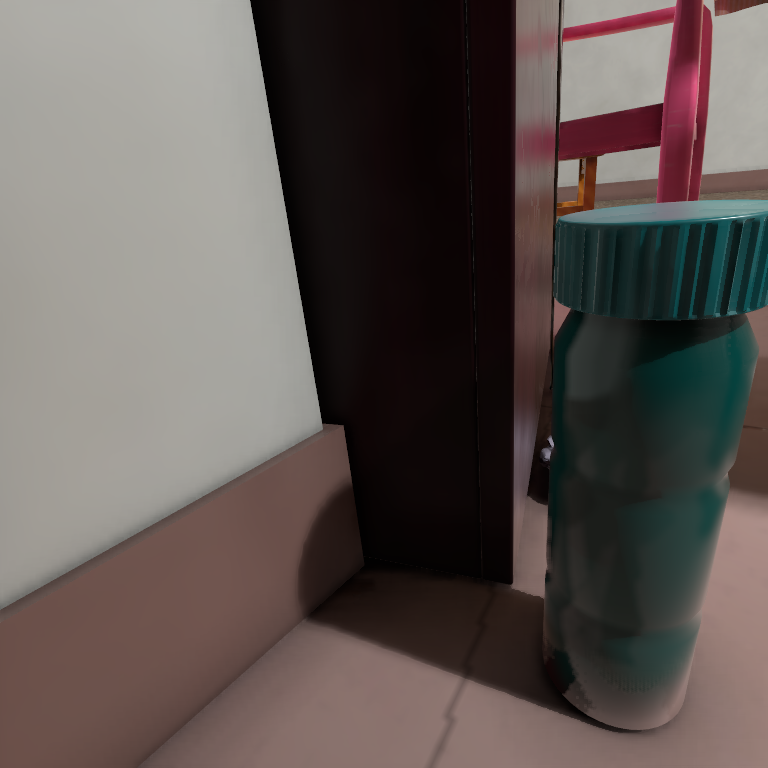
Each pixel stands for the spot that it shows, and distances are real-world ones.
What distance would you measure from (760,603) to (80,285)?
0.344 meters

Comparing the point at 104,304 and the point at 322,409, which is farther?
the point at 322,409

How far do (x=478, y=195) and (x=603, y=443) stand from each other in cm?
11.1

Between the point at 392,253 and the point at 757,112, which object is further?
the point at 757,112

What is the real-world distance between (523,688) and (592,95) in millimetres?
3302

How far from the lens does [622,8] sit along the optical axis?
2524mm

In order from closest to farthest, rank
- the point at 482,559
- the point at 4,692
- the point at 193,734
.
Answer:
the point at 4,692, the point at 193,734, the point at 482,559

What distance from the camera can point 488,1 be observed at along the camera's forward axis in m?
0.170

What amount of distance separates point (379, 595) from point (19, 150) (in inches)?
10.18

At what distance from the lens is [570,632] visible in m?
0.193

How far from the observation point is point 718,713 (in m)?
0.200

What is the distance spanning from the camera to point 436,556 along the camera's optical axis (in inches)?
11.16

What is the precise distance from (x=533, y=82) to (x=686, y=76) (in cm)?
59.7

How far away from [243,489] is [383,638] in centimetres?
11.2

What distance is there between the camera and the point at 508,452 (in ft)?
0.783

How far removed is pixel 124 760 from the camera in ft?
0.652

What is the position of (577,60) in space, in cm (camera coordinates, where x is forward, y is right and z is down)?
(271.3, 110.8, -185.2)

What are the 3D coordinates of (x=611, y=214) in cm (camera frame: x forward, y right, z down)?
(14.9, 7.2, -5.3)

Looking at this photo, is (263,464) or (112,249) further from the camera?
(263,464)

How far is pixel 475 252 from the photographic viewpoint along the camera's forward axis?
0.675 feet

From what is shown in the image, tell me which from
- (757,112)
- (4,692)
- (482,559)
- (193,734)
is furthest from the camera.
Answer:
(757,112)

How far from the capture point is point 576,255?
141 mm

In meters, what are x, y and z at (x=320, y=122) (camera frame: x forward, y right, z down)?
(0.207, -0.028, -0.114)
